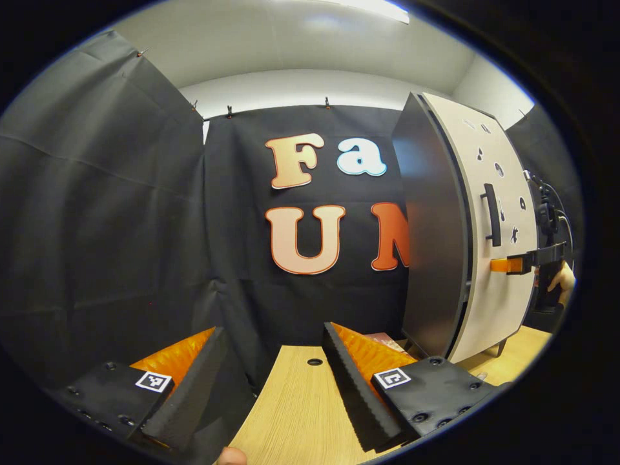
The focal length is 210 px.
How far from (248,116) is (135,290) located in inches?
45.24

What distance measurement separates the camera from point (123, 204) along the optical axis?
400 millimetres

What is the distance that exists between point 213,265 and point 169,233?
296mm

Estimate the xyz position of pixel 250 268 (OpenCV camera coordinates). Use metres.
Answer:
(-0.271, 0.191, 0.916)

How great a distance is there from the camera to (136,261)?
17.15 inches

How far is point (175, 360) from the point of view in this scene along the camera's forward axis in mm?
77

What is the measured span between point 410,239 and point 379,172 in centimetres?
41.9

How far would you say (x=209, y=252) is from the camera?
0.849m

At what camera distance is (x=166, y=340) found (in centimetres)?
48.3

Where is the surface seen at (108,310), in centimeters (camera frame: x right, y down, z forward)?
(-49.2, 23.2, 29.4)

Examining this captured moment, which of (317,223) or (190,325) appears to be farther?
(317,223)

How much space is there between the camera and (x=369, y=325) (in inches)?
31.95

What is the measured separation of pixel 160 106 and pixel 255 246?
33.05 inches

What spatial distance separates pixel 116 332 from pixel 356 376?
1.972 feet

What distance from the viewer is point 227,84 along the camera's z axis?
1.423 meters

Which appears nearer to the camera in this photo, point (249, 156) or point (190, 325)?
point (190, 325)

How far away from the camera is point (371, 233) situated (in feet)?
2.853

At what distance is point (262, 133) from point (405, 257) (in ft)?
3.248

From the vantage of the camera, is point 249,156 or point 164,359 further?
point 249,156

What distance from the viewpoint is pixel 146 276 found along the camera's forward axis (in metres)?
0.466

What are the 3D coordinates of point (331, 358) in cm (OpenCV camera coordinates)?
(1.9, 9.5, 11.5)

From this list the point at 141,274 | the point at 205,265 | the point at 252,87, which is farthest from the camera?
the point at 252,87

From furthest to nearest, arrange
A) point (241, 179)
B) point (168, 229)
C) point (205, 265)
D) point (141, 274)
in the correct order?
point (241, 179)
point (205, 265)
point (168, 229)
point (141, 274)
